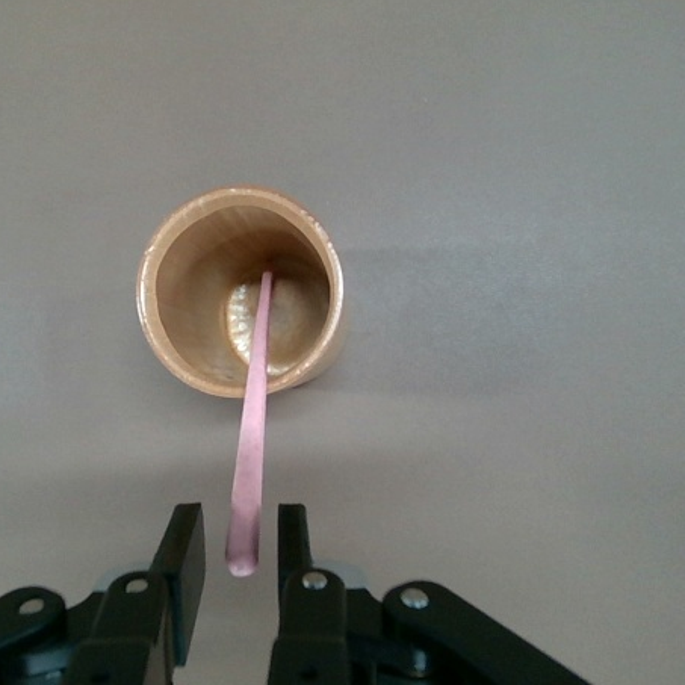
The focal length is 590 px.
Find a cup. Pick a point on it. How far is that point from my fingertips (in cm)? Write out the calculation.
Where the fingertips would meet: pixel (238, 537), depth ≈ 16.4 cm
Cup: pixel (207, 254), depth ≈ 28.1 cm
Ahead = object depth − fingertip depth = 28.1 − 16.4 = 11.7 cm
Right of the fingertips ≈ -2.2 cm
Down from the fingertips ≈ -9.3 cm
Distance = √(ahead² + right² + down²) = √(11.7² + (-2.2)² + (-9.3)²) = 15.1 cm
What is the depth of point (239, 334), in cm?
33.6
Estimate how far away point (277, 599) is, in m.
0.334
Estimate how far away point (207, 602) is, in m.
0.340
